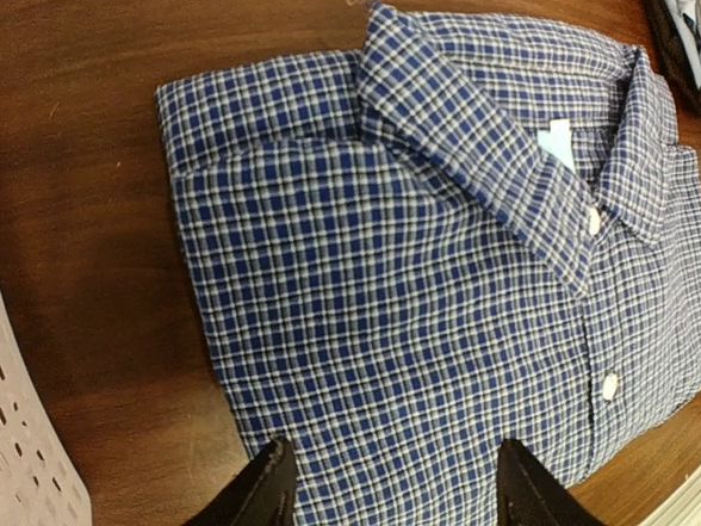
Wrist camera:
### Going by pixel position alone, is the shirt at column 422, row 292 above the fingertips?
Yep.

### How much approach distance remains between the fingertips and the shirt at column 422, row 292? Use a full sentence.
Moving straight along its axis, the tool tip reaches the level of the shirt at column 422, row 292 after 5.5 cm.

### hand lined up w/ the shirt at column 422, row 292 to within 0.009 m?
Nope.

